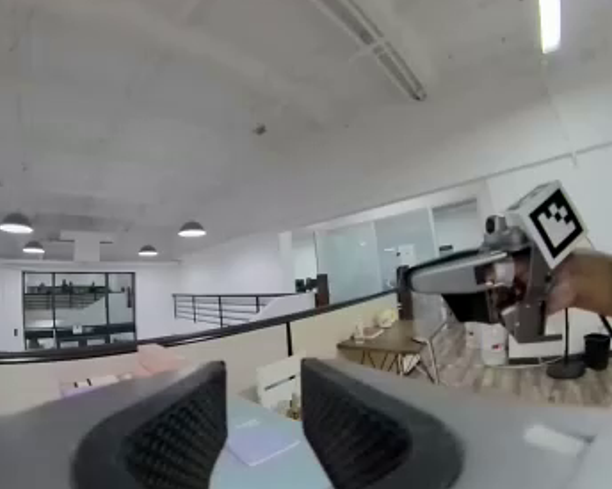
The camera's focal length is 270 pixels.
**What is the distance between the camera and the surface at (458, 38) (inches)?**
95

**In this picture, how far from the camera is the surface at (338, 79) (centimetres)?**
314

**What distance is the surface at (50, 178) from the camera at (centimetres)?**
363

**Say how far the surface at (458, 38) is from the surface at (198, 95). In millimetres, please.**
3173

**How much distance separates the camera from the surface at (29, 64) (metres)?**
1.57

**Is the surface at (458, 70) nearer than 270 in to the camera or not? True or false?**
true

